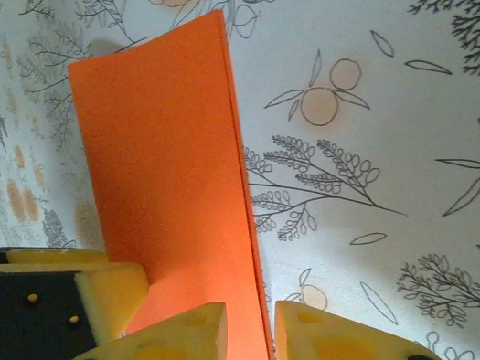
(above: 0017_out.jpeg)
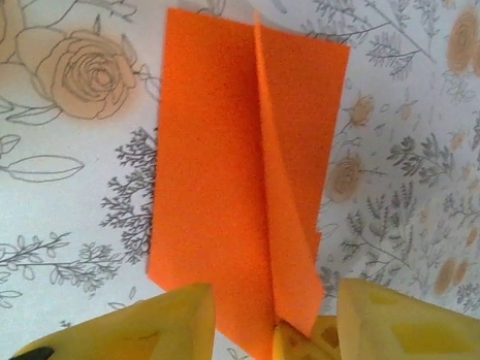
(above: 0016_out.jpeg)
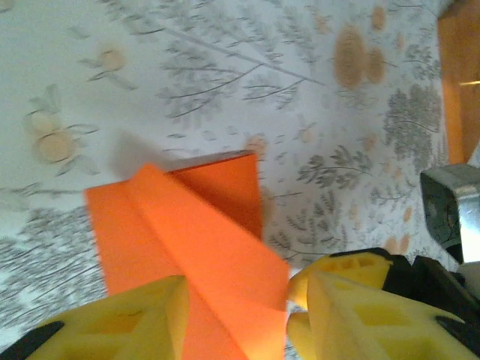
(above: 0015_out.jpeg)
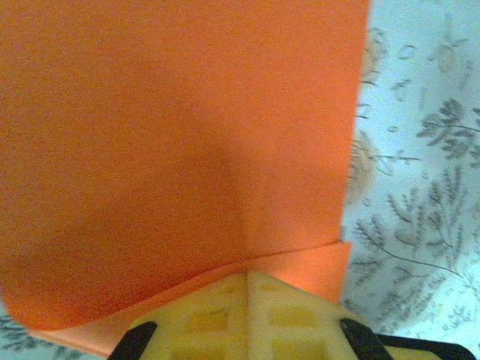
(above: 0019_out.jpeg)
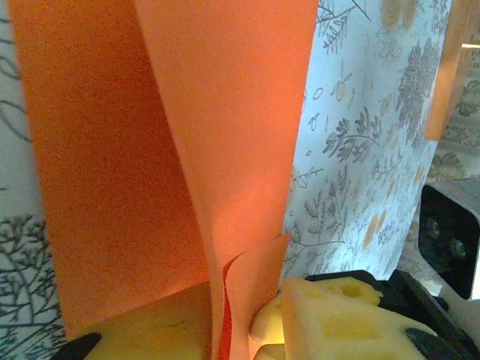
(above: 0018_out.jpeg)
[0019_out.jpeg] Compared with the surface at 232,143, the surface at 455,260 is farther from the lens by 4 in.
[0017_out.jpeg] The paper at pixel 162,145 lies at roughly 6 in from the camera.
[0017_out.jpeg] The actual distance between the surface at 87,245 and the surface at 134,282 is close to 3 in.
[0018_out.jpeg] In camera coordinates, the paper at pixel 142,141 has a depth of 3 in.
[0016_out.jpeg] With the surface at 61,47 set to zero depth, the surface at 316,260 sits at 4 in.
